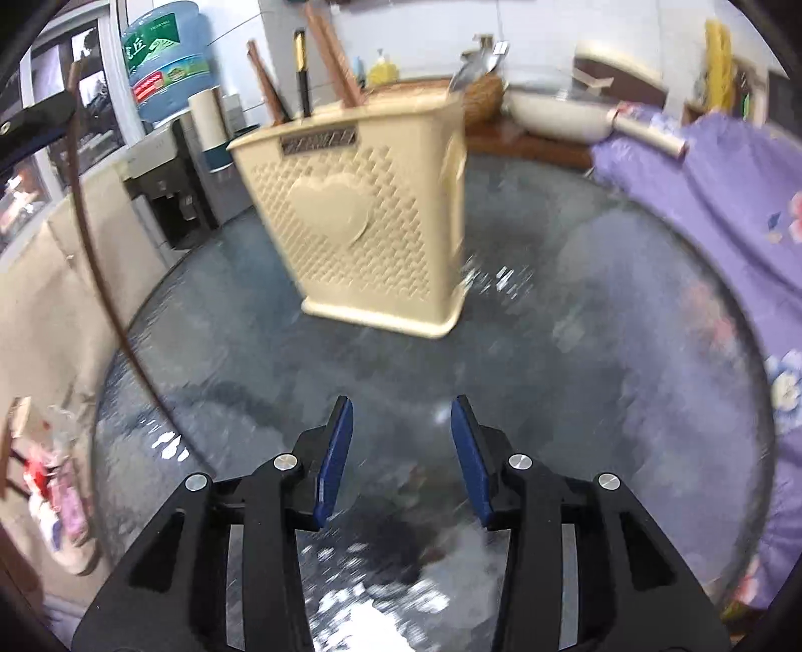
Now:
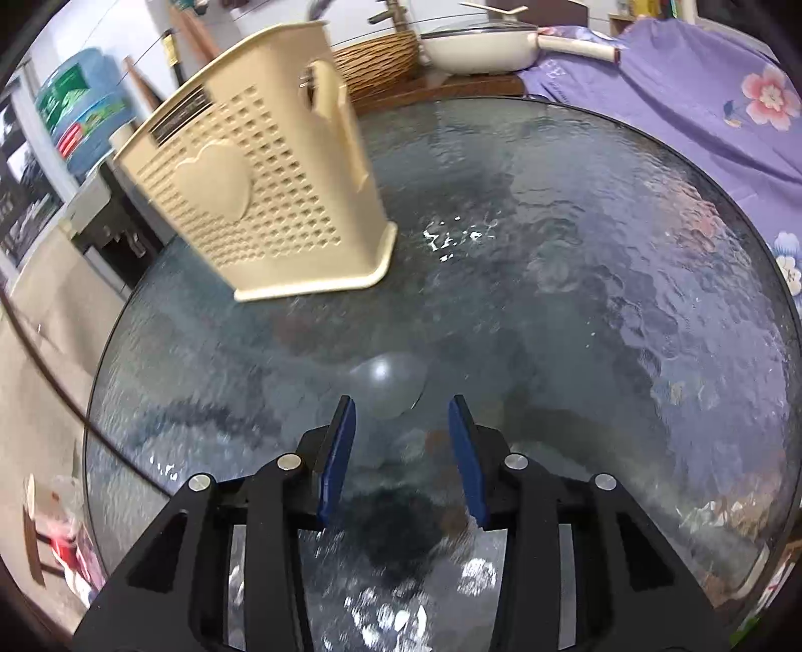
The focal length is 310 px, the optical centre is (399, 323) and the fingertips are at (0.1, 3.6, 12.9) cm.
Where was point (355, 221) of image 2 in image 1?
[444, 279]
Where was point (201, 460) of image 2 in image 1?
[225, 443]
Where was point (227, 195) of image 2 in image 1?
[339, 225]
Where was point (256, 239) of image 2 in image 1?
[351, 269]
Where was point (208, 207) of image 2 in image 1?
[315, 227]
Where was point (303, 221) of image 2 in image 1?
[403, 268]
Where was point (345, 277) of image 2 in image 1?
[415, 321]
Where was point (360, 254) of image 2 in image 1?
[437, 306]
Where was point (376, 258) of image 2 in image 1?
[447, 311]
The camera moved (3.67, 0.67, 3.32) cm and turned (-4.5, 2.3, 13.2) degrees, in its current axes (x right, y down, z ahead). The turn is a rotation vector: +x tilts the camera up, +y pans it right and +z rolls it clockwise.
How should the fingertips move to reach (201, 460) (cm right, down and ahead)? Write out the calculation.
In image 1: (225, 443)
Lens distortion: too large to triangulate
Depth ~ 14.7 cm
Right of the camera ~ -12.1 cm
Down from the camera ~ 8.4 cm
Offset = (right, down, depth) - fingertips = (-12.1, 8.4, 14.7) - (0.1, 3.6, 12.9) = (-12.2, 4.8, 1.8) cm
Between the fingers? no
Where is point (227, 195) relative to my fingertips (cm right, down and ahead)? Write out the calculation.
In image 1: (339, 225)
Lens distortion: too large to triangulate
Depth ~ 13.8 cm
Right of the camera ~ -9.4 cm
Down from the camera ~ -6.9 cm
Offset = (right, down, depth) - fingertips = (-9.4, -6.9, 13.8) - (0.1, 3.6, 12.9) = (-9.5, -10.5, 0.9) cm
Between the fingers? no
